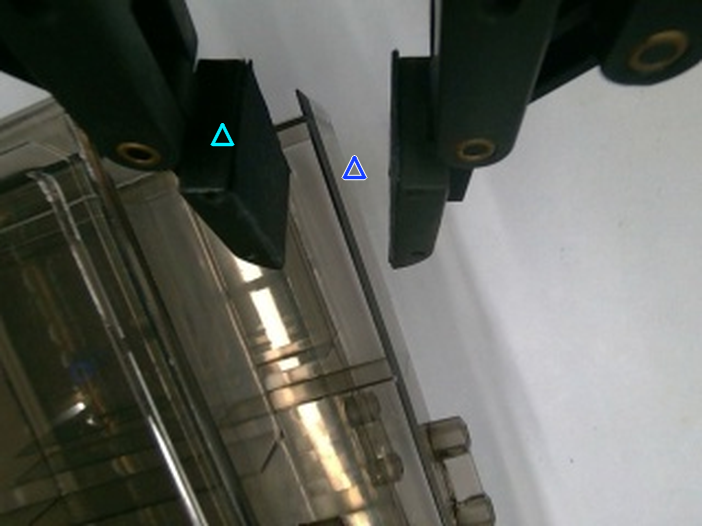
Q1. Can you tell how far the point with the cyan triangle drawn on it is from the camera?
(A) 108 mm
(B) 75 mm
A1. (B)

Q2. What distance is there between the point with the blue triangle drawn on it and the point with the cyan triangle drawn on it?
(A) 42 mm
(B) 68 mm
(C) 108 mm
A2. (C)

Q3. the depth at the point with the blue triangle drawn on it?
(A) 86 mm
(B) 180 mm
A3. (B)

